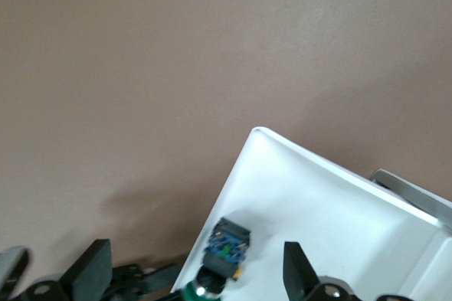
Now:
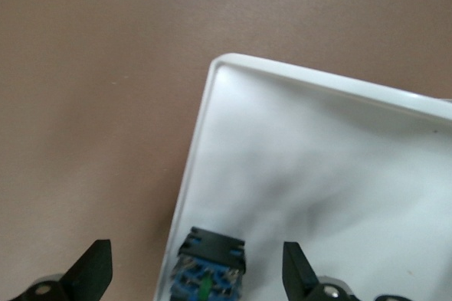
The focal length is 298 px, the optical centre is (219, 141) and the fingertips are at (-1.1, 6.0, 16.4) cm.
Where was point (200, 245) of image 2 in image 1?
[227, 227]
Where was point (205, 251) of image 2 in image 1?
[230, 230]
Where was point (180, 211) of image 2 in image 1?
[217, 207]
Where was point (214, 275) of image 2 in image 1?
[232, 244]
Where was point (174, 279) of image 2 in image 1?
[209, 242]
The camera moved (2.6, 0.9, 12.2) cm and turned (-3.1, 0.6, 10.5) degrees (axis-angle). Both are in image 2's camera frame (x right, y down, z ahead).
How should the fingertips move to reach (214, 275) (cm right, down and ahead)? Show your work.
In image 1: (232, 244)
Lens distortion: small
Corrected for the turn = (232, 244) rotated by (3.1, -0.6, -10.5) degrees = (245, 223)
Disparity in y = 223 - 275 = -52 px
Pixels from centre = 223 - 141 = 82 px
Depth = (focal length · move down - pixels from centre · move ahead) / disparity = (298 · 0.9 - 82 · 12.2) / (-52) = (268.2 - 1000.4) / (-52) = -732.2 / (-52) = 14.1 cm
Right of the camera = (x - centre x) · depth / focal length = (214 - 219) · 14.1 / 298 = -0.2 cm
Down from the camera = (y - centre y) · depth / focal length = (275 - 141) · 14.1 / 298 = 6.3 cm
Offset = (right, down, depth) - fingertips = (-0.2, 6.3, 14.1) - (-1.1, 6.0, 16.4) = (0.9, 0.3, -2.3) cm
If I closed now, would that point be between the fingertips? yes
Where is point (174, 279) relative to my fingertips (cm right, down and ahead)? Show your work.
In image 1: (209, 242)
Lens distortion: small
Corrected for the turn = (209, 242) rotated by (3.1, -0.6, -10.5) degrees = (223, 225)
Disparity in y = 225 - 279 = -54 px
Pixels from centre = 225 - 141 = 84 px
Depth = (focal length · move down - pixels from centre · move ahead) / disparity = (298 · 0.9 - 84 · 12.2) / (-54) = (268.2 - 1024.8) / (-54) = -756.6 / (-54) = 14.0 cm
Right of the camera = (x - centre x) · depth / focal length = (174 - 219) · 14.0 / 298 = -2.1 cm
Down from the camera = (y - centre y) · depth / focal length = (279 - 141) · 14.0 / 298 = 6.5 cm
Offset = (right, down, depth) - fingertips = (-2.1, 6.5, 14.0) - (-1.1, 6.0, 16.4) = (-1.0, 0.5, -2.4) cm
If I closed now, would that point be between the fingertips? maybe
